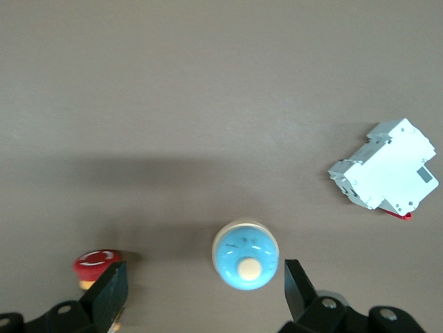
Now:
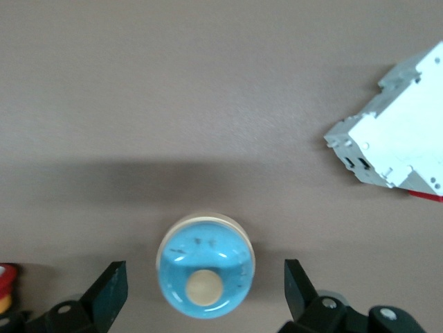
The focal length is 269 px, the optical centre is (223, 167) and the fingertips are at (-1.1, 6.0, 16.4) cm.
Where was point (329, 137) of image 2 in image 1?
[331, 172]
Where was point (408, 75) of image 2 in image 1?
[384, 136]
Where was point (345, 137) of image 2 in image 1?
[341, 176]
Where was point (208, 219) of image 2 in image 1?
[249, 225]
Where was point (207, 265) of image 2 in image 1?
[251, 255]
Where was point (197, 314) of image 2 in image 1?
[243, 286]
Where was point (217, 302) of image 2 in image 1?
[257, 278]
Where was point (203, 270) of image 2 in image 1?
[248, 258]
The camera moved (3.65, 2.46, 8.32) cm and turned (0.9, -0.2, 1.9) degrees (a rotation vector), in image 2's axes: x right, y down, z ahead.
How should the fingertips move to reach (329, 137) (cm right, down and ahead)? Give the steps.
Match in image 1: (331, 172)
Lens distortion: small
Without the rotation = (331, 172) rotated by (-0.9, 0.2, -1.9) degrees = (332, 173)
Disparity in y = 173 − 137 = 36 px
Pixels from centre = 173 − 167 = 6 px
Depth = (focal length × move down − pixels from centre × move ahead) / disparity = (269 × 2.46 − 6 × 8.32) / 36 = (661.74 − 49.92) / 36 = 611.82 / 36 = 17.0 cm
Right of the camera = (x − centre x) × depth / focal length = (329 − 223) × 17.0 / 269 = 6.7 cm
Down from the camera = (y − centre y) × depth / focal length = (137 − 167) × 17.0 / 269 = -1.9 cm
From the fingertips = (right, down, depth) − fingertips = (6.7, -1.9, 17.0) − (-1.1, 6.0, 16.4) = (7.8, -7.9, 0.6) cm
Would closing now pinch that exact spot? no
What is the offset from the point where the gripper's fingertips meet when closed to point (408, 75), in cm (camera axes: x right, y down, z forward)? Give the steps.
Match in image 1: (384, 136)
Lens distortion: small
Without the rotation = (384, 136) rotated by (-0.9, 0.2, -1.9) degrees = (384, 135)
Disparity in y = 135 − 75 = 60 px
Pixels from centre = 135 − 167 = -32 px
Depth = (focal length × move down − pixels from centre × move ahead) / disparity = (269 × 2.46 − (-32) × 8.32) / 60 = (661.74 − (-266.24)) / 60 = 927.98 / 60 = 15.5 cm
Right of the camera ≈ 10.8 cm
Down from the camera ≈ -5.4 cm
From the fingertips = (right, down, depth) − fingertips = (10.8, -5.4, 15.5) − (-1.1, 6.0, 16.4) = (11.9, -11.4, -0.9) cm
Would closing now pinch that exact spot? no
